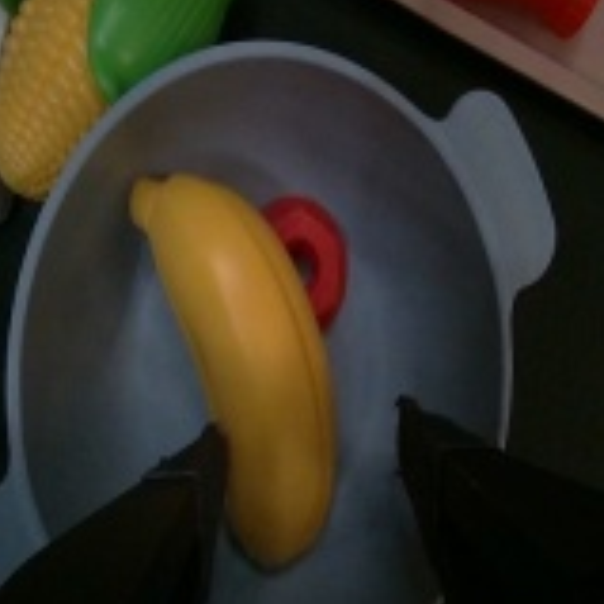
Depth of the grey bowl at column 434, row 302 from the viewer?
~17.7 cm
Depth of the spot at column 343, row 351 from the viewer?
~19.0 cm
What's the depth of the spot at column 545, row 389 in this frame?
~21.6 cm
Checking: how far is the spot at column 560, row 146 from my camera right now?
~21.6 cm
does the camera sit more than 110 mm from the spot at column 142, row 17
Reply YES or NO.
YES
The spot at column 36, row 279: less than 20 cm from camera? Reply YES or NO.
YES
